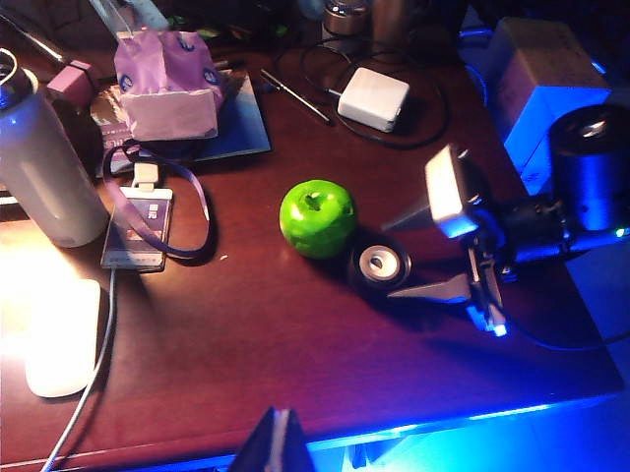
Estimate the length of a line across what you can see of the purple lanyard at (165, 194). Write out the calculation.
Physical span ≈ 9.2 cm
Edge pixels: (129, 223), (192, 174)
Apparent span = √((192 − 129)² + (223 − 174)²) = 80 px
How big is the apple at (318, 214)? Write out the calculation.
Physical span ≈ 8.0 cm
Edge pixels: (318, 180), (318, 258)
Apparent span = 258 − 180 = 78 px
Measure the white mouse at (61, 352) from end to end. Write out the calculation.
Physical span ≈ 11.1 cm
Edge pixels: (58, 396), (66, 282)
Apparent span = √((66 − 58)² + (396 − 282)²) = 114 px
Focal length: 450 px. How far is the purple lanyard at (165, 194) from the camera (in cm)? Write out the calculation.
Distance = focal length × physical span ÷ apparent span = 450 × 9.2 ÷ 80 = 51.8 cm
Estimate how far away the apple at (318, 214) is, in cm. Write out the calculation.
Distance = focal length × physical span ÷ apparent span = 450 × 8.0 ÷ 78 = 46.2 cm
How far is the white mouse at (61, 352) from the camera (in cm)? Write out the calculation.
Distance = focal length × physical span ÷ apparent span = 450 × 11.1 ÷ 114 = 43.8 cm
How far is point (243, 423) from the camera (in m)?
0.393
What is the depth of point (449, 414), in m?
0.410
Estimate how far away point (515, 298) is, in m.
0.477
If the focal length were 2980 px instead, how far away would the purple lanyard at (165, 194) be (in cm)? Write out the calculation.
Distance = focal length × physical span ÷ apparent span = 2980 × 9.2 ÷ 80 = 342.7 cm
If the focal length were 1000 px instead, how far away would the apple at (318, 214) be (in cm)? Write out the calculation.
Distance = focal length × physical span ÷ apparent span = 1000 × 8.0 ÷ 78 = 102.6 cm
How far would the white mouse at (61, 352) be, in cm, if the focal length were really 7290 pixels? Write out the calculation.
Distance = focal length × physical span ÷ apparent span = 7290 × 11.1 ÷ 114 = 709.8 cm
